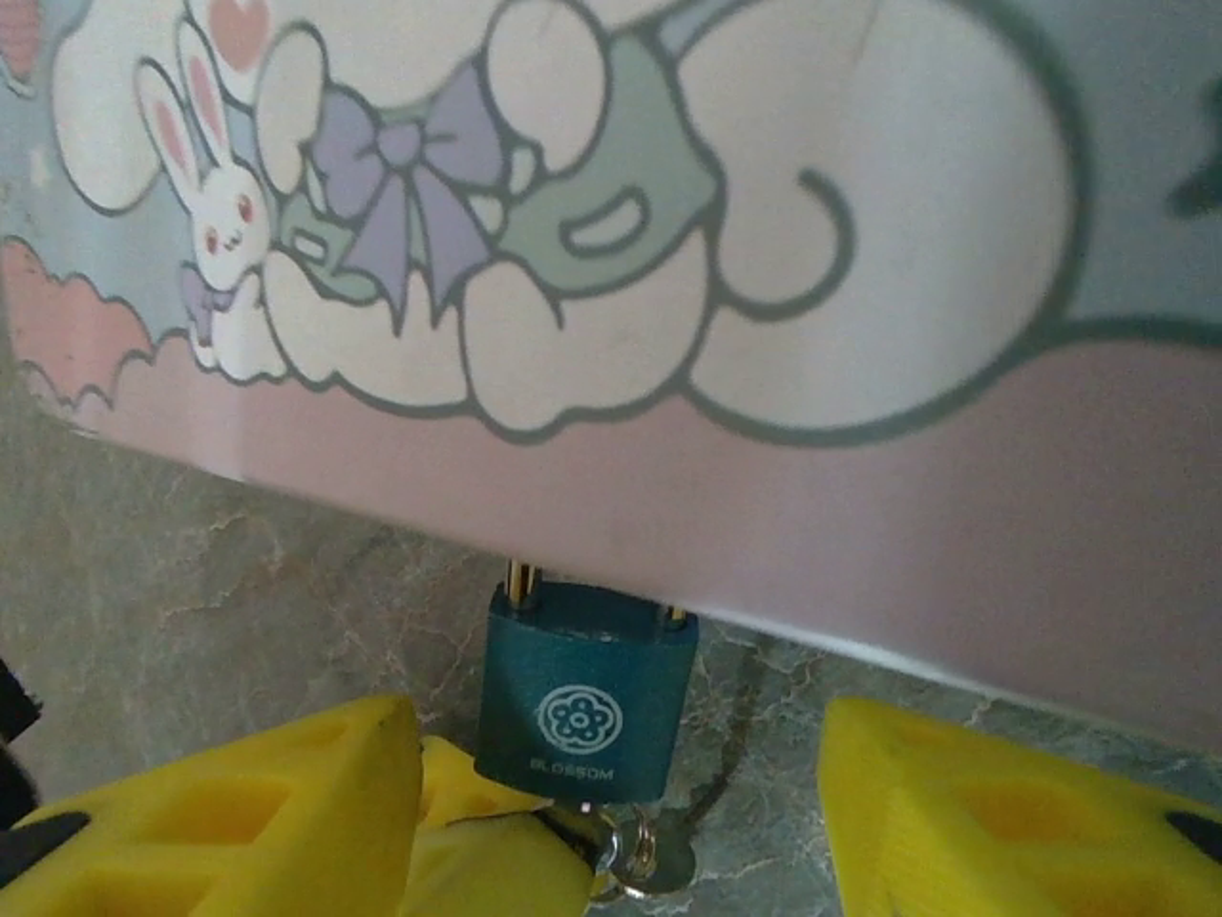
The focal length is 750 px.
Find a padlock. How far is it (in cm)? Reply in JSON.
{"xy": [587, 663], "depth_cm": 8.4}
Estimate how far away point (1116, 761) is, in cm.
9.5
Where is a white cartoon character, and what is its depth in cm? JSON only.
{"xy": [222, 199], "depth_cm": 6.7}
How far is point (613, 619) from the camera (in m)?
0.085
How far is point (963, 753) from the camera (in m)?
0.069
